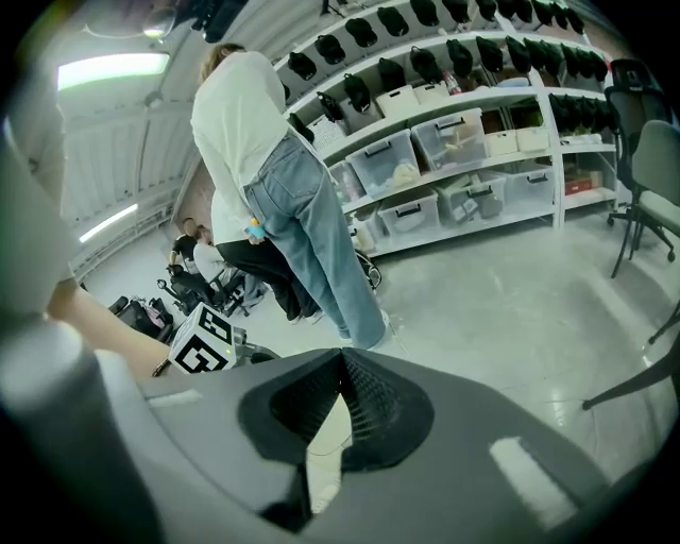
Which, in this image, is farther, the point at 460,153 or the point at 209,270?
the point at 209,270

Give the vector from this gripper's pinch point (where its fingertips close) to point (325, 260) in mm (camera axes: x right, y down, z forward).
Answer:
(-50, -86, 495)

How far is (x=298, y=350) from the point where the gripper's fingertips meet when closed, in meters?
1.081

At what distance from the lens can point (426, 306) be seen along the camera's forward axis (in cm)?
83.0

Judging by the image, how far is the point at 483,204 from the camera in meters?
0.802

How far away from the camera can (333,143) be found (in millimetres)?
944

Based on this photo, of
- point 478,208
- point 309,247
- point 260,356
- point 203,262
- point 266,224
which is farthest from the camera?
point 203,262

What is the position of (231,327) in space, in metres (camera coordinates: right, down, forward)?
(-0.168, 0.089, 0.211)

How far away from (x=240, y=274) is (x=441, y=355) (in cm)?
221.3

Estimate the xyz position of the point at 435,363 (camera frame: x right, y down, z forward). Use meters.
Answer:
(0.394, 0.395, 0.560)

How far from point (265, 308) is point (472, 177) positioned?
2.336m

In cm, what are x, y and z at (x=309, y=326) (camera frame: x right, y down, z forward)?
(-23.3, 43.0, 115.8)

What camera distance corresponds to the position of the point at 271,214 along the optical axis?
532mm

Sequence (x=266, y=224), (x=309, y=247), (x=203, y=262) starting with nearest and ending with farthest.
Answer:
(x=266, y=224)
(x=309, y=247)
(x=203, y=262)

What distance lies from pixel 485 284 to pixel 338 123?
4.388 ft

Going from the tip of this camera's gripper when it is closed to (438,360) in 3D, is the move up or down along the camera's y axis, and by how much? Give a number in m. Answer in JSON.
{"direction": "down", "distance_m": 0.331}

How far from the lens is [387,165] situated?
87.8 cm

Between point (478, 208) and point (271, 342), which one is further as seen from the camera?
point (271, 342)

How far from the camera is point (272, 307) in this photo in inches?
67.15

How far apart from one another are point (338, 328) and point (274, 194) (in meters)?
0.717

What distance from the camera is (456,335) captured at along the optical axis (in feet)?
1.994

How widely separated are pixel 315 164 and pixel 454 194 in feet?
2.946

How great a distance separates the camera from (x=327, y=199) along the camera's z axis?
1.679ft

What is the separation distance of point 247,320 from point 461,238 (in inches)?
95.43

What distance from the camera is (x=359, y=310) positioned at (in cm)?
68.0

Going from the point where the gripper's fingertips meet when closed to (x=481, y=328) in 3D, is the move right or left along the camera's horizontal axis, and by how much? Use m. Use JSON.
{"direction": "right", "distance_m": 0.637}

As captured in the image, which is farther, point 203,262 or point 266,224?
point 203,262
